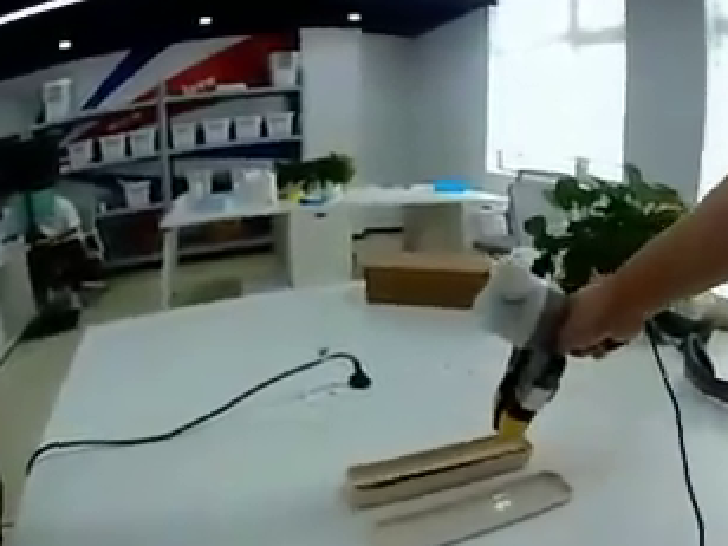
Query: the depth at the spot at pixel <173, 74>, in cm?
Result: About 582.1 centimetres
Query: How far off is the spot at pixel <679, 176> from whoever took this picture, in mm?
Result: About 2679 millimetres
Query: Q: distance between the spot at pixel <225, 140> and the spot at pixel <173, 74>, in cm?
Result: About 128.2 centimetres
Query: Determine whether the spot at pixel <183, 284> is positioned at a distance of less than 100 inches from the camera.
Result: No
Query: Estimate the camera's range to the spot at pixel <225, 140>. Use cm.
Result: About 579.5 centimetres
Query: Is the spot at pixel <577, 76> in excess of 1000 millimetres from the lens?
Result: Yes
